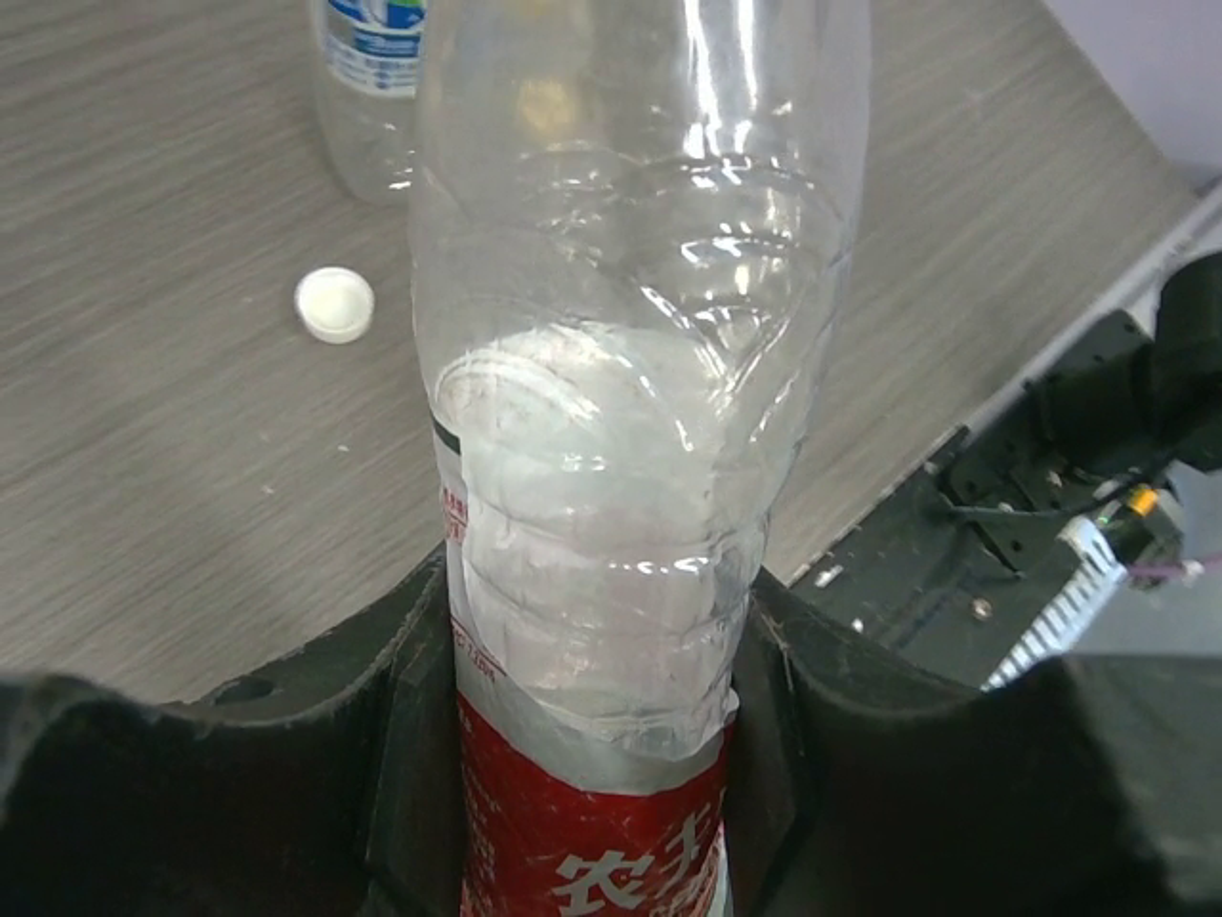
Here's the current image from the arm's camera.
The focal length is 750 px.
If something struck the white cap located at <333, 297> on its left as seen in the photo, would the white cap located at <333, 297> move toward the edge or the middle of the frame?
the middle
Would the white cap located at <333, 297> be left of centre in a horizontally flipped copy of this image?
no
Which side of the photo is the bottle located at <367, 39> not on, right or left?
right
Scanning the photo bottom row first and moving up, which gets encountered later, the white cap located at <333, 297> or the bottle located at <367, 39>?
the bottle
